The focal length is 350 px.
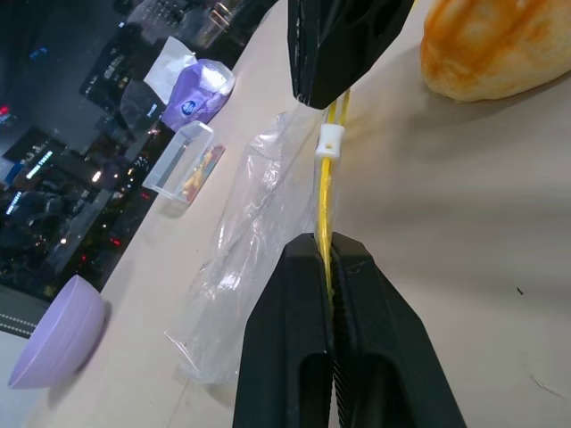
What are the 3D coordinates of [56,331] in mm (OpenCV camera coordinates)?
(-241, 121, 368)

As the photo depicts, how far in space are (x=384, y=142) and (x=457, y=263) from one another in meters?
0.087

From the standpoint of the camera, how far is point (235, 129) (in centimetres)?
45.4

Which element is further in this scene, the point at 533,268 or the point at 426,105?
the point at 426,105

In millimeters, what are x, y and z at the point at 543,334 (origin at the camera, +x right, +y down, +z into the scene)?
(65, 30, 88)

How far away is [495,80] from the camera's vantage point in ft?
0.452

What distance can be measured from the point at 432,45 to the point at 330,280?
0.134 m

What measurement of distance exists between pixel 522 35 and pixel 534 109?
0.027 meters

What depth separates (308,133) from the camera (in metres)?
0.257

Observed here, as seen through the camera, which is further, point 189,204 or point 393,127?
point 189,204

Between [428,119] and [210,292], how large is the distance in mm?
168

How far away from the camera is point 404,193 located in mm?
154

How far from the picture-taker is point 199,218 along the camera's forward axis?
364 millimetres

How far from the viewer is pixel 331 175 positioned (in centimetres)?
9.6

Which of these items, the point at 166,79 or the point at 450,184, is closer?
the point at 450,184

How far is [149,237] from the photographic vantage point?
20.15 inches

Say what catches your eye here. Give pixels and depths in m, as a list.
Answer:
- small white slider [329, 141]: 0.099 m
- orange snack [500, 45]: 0.131 m

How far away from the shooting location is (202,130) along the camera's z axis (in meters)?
0.448
